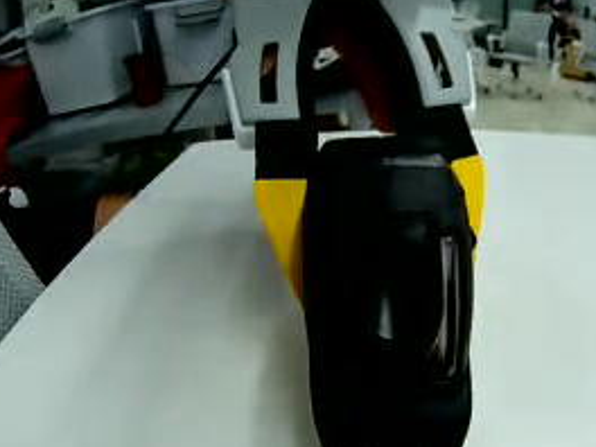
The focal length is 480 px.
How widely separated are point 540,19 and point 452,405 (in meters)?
5.36

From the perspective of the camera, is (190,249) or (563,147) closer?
(190,249)

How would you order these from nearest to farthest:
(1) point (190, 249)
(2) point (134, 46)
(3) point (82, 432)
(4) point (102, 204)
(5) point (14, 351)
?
(3) point (82, 432) → (5) point (14, 351) → (1) point (190, 249) → (4) point (102, 204) → (2) point (134, 46)

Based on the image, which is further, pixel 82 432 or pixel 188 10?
pixel 188 10

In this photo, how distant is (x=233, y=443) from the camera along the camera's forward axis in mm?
158

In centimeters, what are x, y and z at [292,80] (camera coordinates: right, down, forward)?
(-0.4, -5.4, 17.6)

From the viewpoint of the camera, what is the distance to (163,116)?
3.651 feet

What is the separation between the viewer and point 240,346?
20.8 centimetres

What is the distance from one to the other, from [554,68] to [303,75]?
5.04 metres

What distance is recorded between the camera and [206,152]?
1.609ft

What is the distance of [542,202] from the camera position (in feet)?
1.02

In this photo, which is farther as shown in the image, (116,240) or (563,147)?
(563,147)

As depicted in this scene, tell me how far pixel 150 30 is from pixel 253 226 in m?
1.12

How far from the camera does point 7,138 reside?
1.23 meters

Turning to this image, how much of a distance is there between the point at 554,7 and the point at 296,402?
5.74m

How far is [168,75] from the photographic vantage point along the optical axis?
4.197 ft

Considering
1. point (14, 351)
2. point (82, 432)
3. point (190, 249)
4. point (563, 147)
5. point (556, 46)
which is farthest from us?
point (556, 46)

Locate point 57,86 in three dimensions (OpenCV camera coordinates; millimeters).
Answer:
(-722, -399, 1244)

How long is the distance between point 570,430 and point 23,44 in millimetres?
1666

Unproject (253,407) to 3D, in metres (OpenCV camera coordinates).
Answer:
(-0.019, 0.069, 0.174)

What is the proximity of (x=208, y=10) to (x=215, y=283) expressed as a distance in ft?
3.68

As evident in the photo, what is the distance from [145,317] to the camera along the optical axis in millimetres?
234

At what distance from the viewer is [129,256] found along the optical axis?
294mm
